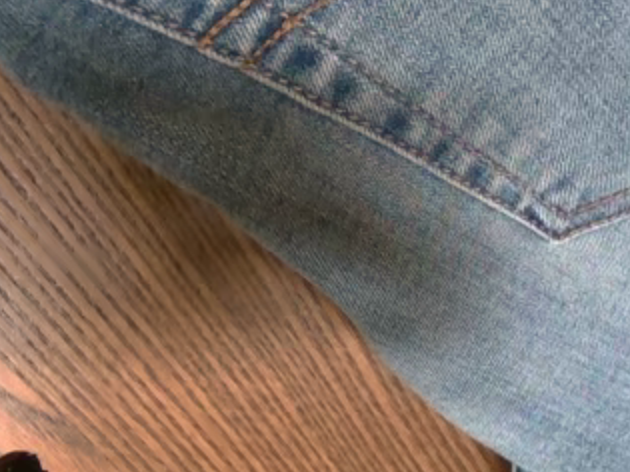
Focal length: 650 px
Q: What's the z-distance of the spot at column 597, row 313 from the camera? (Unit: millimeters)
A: 165 mm
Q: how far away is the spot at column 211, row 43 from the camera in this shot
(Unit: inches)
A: 5.0 in
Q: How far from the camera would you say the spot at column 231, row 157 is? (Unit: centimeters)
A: 13.7 cm
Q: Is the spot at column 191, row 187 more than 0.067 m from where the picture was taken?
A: yes
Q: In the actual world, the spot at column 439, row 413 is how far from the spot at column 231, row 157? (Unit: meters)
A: 0.096 m
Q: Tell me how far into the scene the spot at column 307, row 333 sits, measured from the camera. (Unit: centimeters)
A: 16.3 cm
